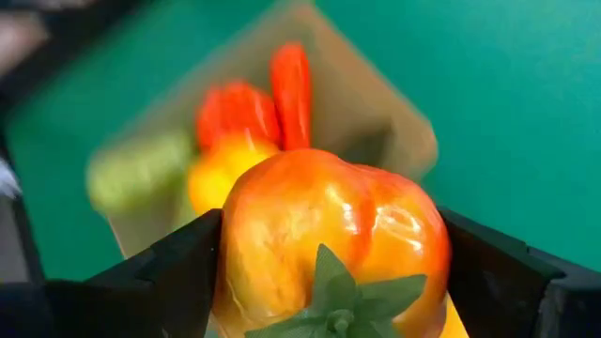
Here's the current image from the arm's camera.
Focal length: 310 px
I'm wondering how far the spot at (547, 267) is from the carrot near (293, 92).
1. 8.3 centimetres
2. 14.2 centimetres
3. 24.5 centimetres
3.

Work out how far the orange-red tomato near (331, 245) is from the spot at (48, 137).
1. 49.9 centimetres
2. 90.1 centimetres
1.

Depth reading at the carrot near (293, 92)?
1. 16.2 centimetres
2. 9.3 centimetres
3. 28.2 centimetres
3.

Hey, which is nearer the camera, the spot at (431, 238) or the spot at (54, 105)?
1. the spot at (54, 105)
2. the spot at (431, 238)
2.

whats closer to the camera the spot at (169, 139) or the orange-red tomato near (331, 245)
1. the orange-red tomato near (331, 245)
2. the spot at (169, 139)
1.

